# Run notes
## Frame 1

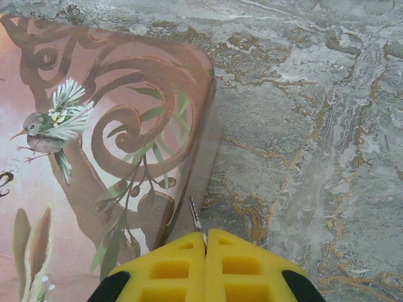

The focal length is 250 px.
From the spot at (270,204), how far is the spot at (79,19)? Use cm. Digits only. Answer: 23
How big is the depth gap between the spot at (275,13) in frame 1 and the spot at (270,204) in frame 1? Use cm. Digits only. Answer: 4
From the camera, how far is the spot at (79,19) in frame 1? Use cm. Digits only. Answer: 23
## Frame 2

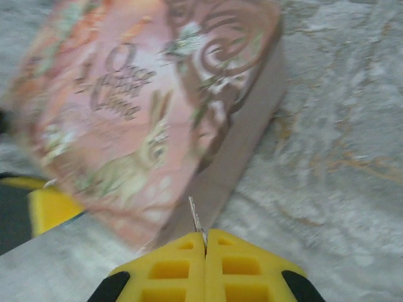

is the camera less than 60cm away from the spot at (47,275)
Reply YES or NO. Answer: YES
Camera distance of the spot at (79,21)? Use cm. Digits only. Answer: 23
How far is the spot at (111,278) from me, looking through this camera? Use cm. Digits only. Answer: 6
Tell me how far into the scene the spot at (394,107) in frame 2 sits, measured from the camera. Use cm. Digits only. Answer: 20
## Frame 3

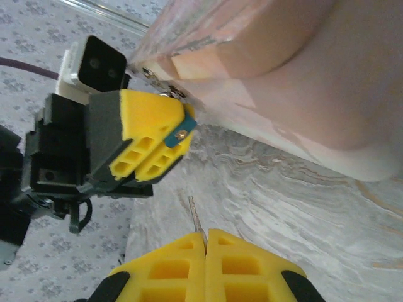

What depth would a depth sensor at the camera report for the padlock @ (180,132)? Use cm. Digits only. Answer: 16
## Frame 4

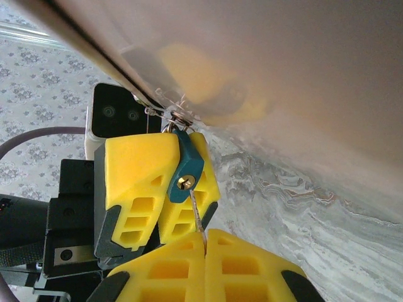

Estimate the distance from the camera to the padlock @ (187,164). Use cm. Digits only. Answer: 10
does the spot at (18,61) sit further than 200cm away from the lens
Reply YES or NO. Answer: NO
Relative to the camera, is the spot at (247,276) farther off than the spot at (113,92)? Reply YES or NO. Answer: NO
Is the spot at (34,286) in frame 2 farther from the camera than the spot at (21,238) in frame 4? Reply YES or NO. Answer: YES
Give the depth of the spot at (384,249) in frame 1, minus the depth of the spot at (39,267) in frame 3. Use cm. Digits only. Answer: -50
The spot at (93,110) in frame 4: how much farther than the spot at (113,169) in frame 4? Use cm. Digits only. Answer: 7
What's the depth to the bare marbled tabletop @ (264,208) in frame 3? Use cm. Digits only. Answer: 23
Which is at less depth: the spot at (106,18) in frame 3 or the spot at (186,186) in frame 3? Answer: spot at (186,186) in frame 3
